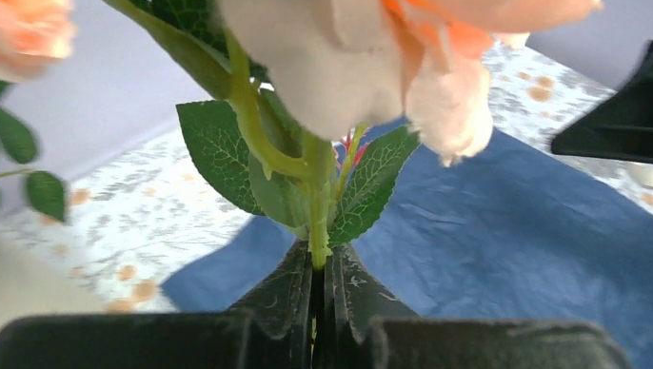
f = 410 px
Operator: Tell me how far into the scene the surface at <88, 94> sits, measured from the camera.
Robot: 58.2 centimeters
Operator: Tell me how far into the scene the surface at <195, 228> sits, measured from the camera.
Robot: 56.9 centimeters
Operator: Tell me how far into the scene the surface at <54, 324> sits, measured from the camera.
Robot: 3.3 centimeters
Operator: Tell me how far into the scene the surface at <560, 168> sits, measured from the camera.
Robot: 62.1 centimeters
